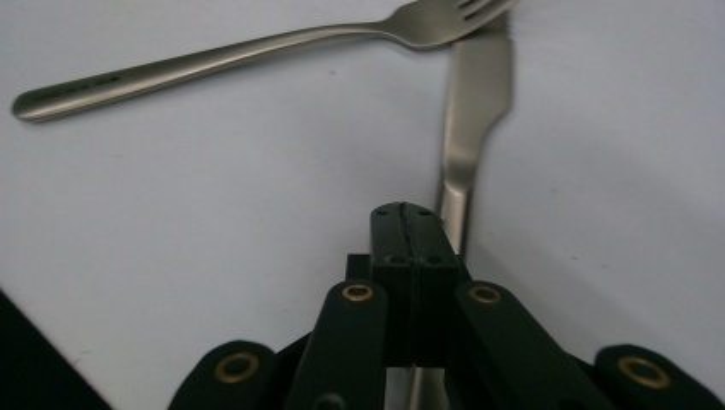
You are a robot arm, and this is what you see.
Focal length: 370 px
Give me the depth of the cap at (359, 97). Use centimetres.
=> Can't see any cap
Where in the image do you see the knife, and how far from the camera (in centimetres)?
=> (472, 111), 12.1cm
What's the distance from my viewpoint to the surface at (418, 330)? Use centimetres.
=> 7.3
